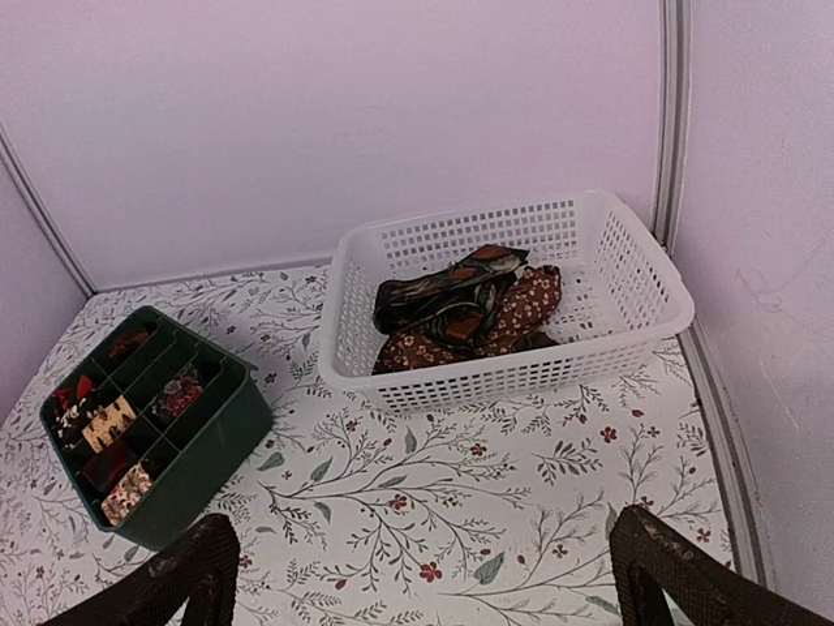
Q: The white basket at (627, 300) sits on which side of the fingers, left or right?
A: right
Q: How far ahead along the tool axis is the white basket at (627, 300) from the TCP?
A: 358 millimetres
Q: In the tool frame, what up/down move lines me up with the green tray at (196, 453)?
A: 200 millimetres down
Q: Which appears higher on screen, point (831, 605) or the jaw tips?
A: the jaw tips
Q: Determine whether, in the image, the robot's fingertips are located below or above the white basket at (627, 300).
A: below
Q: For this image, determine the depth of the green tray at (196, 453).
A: 380 millimetres
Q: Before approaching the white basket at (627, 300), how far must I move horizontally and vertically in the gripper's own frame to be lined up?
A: 234 millimetres right, 99 millimetres down
